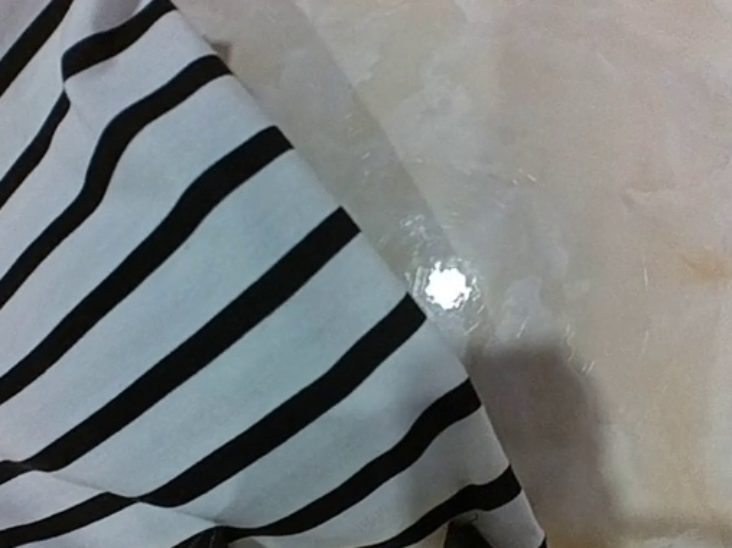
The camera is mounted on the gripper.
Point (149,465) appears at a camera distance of 0.096 meters.
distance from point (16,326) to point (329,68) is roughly 0.107 meters
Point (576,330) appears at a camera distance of 0.100 meters.
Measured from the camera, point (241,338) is 0.097 meters away.
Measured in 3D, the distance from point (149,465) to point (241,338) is 0.037 meters.
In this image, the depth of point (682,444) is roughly 0.090 meters.
